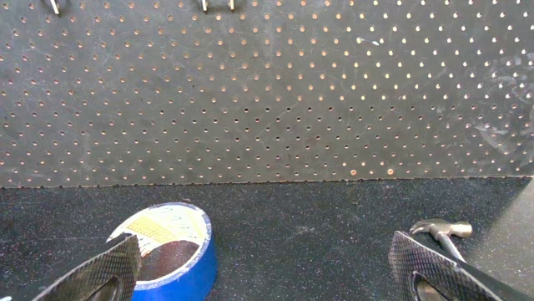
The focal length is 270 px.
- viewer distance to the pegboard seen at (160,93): 32.4 cm
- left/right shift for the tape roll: 9.7 cm left
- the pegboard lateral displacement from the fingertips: 13.0 cm left
